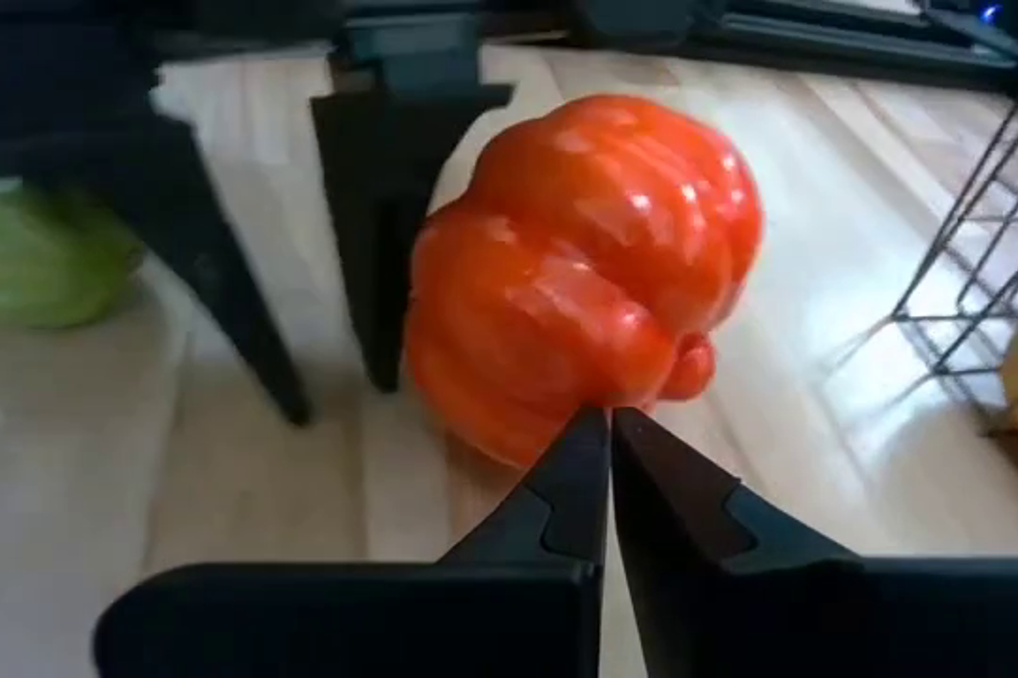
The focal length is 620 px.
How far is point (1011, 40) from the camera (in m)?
0.442
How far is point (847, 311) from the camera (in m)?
0.225
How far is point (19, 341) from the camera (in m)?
0.144
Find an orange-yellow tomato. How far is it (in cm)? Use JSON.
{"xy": [579, 266], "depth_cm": 11.5}
